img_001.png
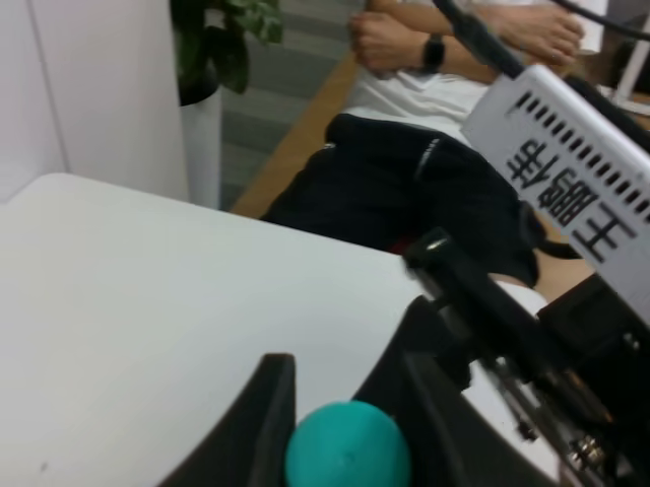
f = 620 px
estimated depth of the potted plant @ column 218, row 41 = 1.008m.
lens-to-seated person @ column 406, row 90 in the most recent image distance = 0.906m.
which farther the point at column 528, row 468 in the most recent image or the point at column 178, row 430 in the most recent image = The point at column 178, row 430 in the most recent image.
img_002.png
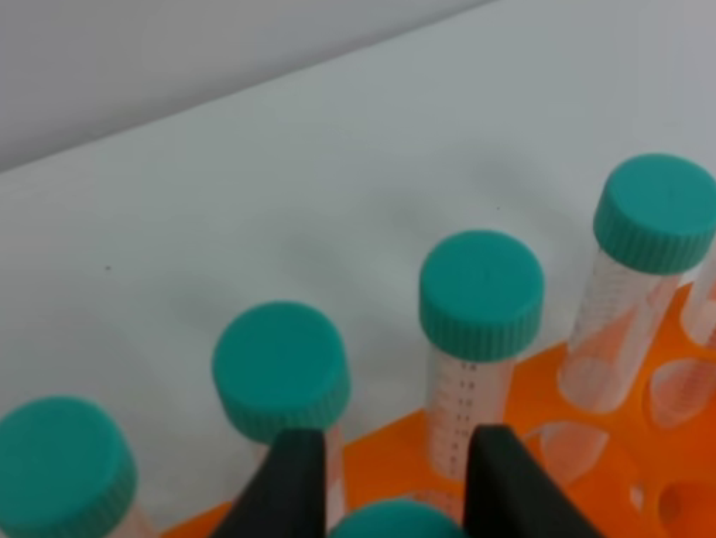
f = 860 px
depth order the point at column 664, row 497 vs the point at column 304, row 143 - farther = The point at column 304, row 143.
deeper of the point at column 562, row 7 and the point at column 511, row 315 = The point at column 562, row 7.
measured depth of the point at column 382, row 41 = 0.416m.
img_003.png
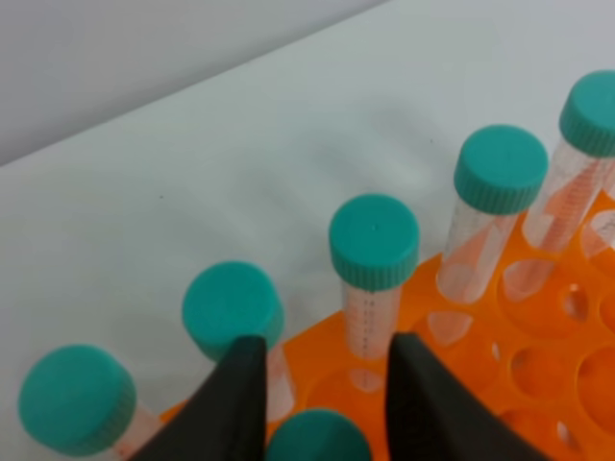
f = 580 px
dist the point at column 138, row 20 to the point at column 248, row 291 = 0.260m.
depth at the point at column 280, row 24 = 0.381m.
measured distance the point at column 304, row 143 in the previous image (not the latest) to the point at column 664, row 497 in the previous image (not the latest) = 0.213m.
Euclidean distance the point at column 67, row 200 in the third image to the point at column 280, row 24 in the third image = 0.174m.
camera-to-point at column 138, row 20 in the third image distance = 0.332m.
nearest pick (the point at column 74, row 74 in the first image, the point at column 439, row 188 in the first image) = The point at column 74, row 74 in the first image.
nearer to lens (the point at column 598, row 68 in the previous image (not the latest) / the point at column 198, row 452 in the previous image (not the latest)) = The point at column 198, row 452 in the previous image (not the latest).
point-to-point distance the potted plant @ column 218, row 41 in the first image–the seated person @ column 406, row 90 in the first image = 0.326m.
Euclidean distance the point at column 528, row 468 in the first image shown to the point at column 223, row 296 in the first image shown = 0.442m.
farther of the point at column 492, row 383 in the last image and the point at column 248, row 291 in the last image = The point at column 492, row 383 in the last image.
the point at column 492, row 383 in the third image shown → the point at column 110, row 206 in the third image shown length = 0.213m.
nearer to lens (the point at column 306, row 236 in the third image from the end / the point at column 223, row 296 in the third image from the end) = The point at column 223, row 296 in the third image from the end.
